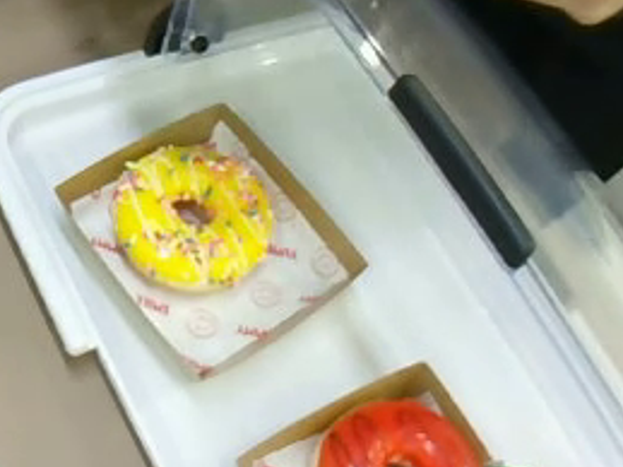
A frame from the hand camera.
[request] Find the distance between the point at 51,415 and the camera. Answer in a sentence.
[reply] The point at 51,415 appears at a camera distance of 44.8 centimetres.
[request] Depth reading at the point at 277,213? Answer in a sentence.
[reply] The point at 277,213 appears at a camera distance of 53.1 centimetres.
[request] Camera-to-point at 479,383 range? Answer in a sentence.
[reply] The camera depth at the point at 479,383 is 52.8 centimetres.
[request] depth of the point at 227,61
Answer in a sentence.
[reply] The point at 227,61 has a depth from the camera of 58.4 centimetres.
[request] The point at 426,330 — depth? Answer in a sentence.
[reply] From the lens, the point at 426,330 is about 53.5 centimetres away.
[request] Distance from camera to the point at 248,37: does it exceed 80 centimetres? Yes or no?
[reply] No.
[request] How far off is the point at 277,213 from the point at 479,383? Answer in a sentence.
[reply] The estimated distance from the point at 277,213 to the point at 479,383 is 16.4 centimetres.
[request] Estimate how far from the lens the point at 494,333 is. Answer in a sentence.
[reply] The point at 494,333 lies at roughly 55.0 centimetres from the camera.
